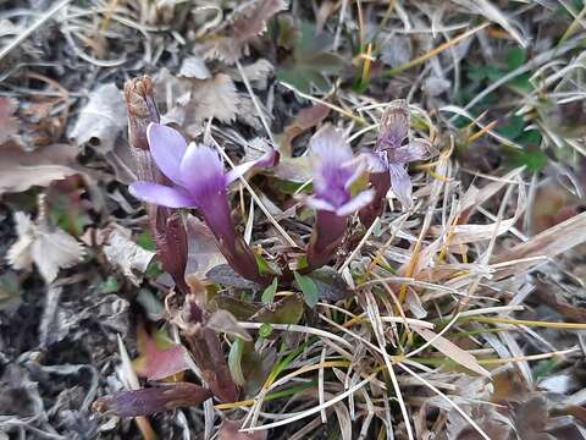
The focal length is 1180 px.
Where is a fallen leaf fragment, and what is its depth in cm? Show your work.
Location: (43, 248)
Endpoints: (17, 240), (79, 260)
Span in pixels = √((79 - 17)² + (260 - 240)²) = 65 px
Physical span ≈ 1.1 cm
Distance from the camera = focal length × physical span / span in pixels = 1180 × 1.1 / 65 = 20.0 cm
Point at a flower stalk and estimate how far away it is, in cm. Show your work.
Location: (149, 170)
Endpoints: (132, 80), (183, 292)
Span in pixels = √((183 - 132)² + (292 - 80)²) = 218 px
Physical span ≈ 3.3 cm
Distance from the camera = focal length × physical span / span in pixels = 1180 × 3.3 / 218 = 17.9 cm
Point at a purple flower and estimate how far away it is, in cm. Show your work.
Location: (200, 190)
Endpoints: (149, 125), (264, 281)
Span in pixels = √((264 - 149)² + (281 - 125)²) = 194 px
Physical span ≈ 2.7 cm
Distance from the camera = focal length × physical span / span in pixels = 1180 × 2.7 / 194 = 16.4 cm
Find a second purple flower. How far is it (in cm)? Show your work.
Location: (332, 193)
Endpoints: (326, 263), (338, 131)
Span in pixels = √((338 - 326)² + (263 - 131)²) = 133 px
Physical span ≈ 1.8 cm
Distance from the camera = focal length × physical span / span in pixels = 1180 × 1.8 / 133 = 16.0 cm
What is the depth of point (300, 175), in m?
0.207
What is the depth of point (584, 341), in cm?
20.2
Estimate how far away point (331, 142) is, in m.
0.162
